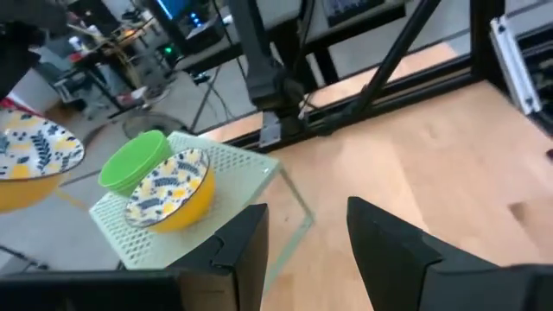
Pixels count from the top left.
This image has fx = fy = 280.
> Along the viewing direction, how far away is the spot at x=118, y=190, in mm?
408 mm.
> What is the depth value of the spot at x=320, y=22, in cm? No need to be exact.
75 cm.
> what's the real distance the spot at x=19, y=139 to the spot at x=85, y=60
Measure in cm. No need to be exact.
399 cm.
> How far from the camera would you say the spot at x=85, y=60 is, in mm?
3395 mm.
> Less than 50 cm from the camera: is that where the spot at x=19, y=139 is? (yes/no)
Yes.
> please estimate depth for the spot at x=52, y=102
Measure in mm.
4548 mm.
